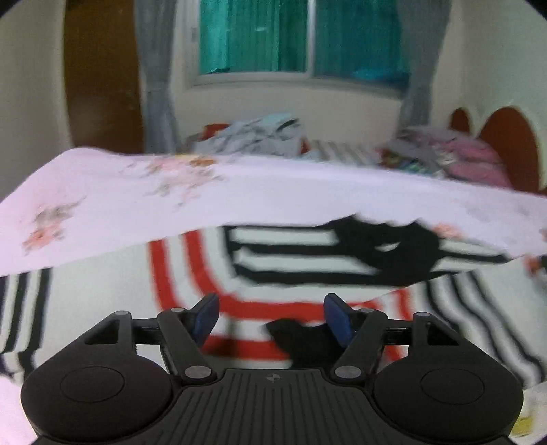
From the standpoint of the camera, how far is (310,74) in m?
1.536

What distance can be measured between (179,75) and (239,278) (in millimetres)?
1852

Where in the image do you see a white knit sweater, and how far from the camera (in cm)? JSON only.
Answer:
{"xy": [191, 274], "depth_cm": 22.3}

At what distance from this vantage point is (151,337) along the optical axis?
8.7 cm

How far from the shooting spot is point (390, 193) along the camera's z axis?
38.6 centimetres

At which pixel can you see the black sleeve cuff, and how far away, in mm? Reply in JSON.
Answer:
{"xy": [301, 337], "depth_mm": 174}

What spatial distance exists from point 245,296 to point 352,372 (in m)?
0.154

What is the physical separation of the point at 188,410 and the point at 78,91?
97.81 inches

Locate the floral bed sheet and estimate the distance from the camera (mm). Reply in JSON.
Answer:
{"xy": [239, 192], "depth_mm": 365}

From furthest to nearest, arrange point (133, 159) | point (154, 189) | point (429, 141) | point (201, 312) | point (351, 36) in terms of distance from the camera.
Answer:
1. point (351, 36)
2. point (429, 141)
3. point (133, 159)
4. point (154, 189)
5. point (201, 312)

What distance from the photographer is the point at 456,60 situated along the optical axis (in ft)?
4.146

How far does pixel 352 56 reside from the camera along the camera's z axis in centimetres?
144.7

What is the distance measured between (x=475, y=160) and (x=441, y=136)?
0.693 feet

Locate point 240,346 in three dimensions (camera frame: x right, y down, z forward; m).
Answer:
(-0.024, 0.077, 0.168)

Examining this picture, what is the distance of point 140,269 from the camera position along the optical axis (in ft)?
0.736

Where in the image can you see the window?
(301, 34)

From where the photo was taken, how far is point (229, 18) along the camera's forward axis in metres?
1.301

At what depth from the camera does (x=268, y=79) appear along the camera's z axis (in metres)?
1.538

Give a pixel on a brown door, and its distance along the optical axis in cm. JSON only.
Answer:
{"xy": [99, 75], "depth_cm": 136.7}

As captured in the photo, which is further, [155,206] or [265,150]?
[265,150]

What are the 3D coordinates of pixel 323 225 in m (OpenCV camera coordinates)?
(0.057, -0.014, 0.296)

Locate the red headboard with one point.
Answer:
[509, 137]
